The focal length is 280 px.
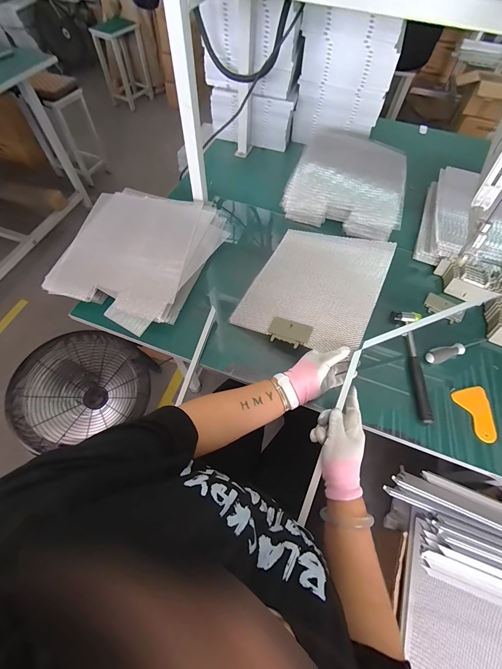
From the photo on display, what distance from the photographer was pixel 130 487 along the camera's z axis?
0.862ft

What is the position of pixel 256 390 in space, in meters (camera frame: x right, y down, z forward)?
(0.010, 0.096, 0.479)

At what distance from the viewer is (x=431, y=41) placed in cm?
170.5

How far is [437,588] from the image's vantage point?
64.4 centimetres

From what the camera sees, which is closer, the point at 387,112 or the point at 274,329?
the point at 274,329

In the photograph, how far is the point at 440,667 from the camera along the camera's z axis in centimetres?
59.2

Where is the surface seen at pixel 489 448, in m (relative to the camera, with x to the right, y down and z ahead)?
(0.574, 0.275, 0.674)

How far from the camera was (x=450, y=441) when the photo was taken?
816 millimetres

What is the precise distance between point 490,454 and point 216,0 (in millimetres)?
1268

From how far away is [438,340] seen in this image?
64.6cm

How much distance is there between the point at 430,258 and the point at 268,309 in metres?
0.443

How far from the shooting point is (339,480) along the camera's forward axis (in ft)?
1.376

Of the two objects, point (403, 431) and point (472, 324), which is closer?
point (472, 324)

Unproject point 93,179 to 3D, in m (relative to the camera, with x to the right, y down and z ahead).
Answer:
(-1.067, -1.048, 1.896)

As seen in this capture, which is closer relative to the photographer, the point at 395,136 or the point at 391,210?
the point at 391,210

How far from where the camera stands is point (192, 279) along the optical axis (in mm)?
650

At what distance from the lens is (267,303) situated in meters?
0.636

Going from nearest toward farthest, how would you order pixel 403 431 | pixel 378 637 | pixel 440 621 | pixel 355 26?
pixel 378 637, pixel 440 621, pixel 355 26, pixel 403 431

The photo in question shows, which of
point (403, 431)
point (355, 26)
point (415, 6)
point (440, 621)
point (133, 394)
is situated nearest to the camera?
point (415, 6)

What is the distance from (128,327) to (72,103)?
5.661 feet

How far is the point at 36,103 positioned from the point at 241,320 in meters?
1.621

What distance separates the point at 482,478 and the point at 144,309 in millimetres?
1129

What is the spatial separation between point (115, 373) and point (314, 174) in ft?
3.043
